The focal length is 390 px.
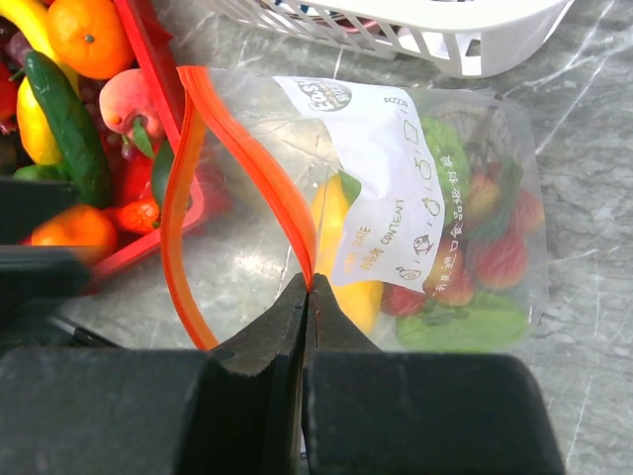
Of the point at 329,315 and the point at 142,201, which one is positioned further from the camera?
the point at 142,201

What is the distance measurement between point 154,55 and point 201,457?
0.408 meters

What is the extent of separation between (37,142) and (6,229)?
0.336 m

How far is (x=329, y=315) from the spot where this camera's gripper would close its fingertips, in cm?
4.8

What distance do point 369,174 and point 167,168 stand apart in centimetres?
26.9

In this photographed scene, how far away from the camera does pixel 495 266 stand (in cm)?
29.0

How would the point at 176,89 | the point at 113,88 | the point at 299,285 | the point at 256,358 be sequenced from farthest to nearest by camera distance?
the point at 176,89
the point at 113,88
the point at 299,285
the point at 256,358

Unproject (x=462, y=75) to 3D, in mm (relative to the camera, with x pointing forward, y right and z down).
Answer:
(310, 111, -129)

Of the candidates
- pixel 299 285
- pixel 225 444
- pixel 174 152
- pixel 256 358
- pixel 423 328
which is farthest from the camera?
pixel 174 152

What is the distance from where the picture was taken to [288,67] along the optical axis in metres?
0.390

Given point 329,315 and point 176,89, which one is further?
point 176,89

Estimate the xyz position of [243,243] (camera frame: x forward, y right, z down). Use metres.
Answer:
(0.415, -0.086, 0.009)

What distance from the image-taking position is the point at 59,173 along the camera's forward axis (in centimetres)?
43.9

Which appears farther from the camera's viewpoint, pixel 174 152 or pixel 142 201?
pixel 142 201

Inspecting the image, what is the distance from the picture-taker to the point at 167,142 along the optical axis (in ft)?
1.291

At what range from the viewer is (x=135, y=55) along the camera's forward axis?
0.357m

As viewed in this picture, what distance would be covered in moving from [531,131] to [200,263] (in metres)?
0.351

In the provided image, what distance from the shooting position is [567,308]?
12.37 inches

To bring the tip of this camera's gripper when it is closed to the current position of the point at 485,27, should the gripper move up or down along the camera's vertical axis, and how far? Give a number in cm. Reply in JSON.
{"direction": "up", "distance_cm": 11.7}

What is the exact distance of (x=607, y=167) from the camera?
0.989 ft

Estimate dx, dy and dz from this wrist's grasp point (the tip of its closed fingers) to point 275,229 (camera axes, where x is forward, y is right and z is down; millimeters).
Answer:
(251, -45, -25)

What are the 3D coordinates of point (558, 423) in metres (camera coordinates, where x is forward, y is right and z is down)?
(0.319, 0.194, 0.155)

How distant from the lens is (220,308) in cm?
42.8

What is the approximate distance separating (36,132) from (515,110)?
19.21 inches

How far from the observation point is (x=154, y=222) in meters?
0.409

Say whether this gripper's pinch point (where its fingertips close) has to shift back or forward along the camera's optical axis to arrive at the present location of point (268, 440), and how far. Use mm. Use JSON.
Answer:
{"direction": "back", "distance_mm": 87}

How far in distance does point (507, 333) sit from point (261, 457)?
29.6cm
